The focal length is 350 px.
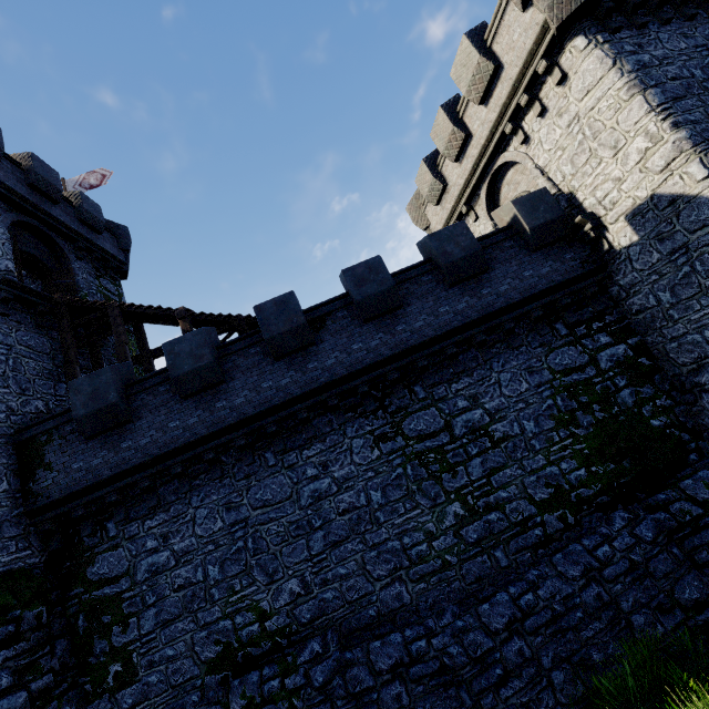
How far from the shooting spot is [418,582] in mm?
9594

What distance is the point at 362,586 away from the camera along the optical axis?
9.64 meters

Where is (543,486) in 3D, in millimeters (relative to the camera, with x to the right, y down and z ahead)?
(5374, 3766, 10086)

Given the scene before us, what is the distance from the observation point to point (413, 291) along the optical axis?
11.5m

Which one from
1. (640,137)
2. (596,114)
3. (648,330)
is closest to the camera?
(640,137)

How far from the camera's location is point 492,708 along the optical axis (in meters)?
8.09

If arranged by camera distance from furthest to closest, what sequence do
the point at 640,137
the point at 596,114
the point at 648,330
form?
the point at 648,330, the point at 596,114, the point at 640,137

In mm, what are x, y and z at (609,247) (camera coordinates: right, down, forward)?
(7884, -3301, 10945)

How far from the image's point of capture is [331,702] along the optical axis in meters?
8.37

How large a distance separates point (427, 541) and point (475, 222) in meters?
13.5

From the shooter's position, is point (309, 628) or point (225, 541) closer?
point (309, 628)

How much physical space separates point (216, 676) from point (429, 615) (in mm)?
5778

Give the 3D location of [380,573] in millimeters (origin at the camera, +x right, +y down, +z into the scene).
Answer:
(713, 5989, 9703)

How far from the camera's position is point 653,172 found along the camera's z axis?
9.36 meters

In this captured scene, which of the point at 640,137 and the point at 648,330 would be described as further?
the point at 648,330

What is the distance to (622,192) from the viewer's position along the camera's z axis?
403 inches

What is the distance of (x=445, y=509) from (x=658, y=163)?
1076cm

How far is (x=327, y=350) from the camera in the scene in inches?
436

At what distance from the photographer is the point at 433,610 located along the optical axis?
9391 millimetres

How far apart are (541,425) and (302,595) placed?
8306 mm

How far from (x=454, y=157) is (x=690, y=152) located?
8352mm

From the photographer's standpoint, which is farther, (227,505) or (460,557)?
(227,505)

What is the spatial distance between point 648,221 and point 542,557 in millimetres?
9701
